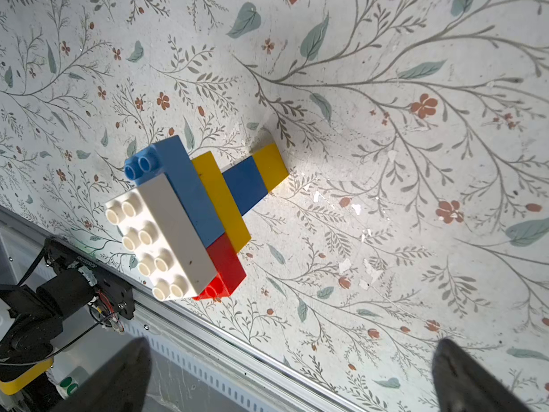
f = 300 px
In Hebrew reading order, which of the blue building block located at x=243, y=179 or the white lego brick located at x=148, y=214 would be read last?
the white lego brick
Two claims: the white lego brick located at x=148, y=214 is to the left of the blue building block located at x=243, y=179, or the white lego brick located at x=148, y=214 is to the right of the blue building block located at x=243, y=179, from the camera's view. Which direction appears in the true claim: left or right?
left
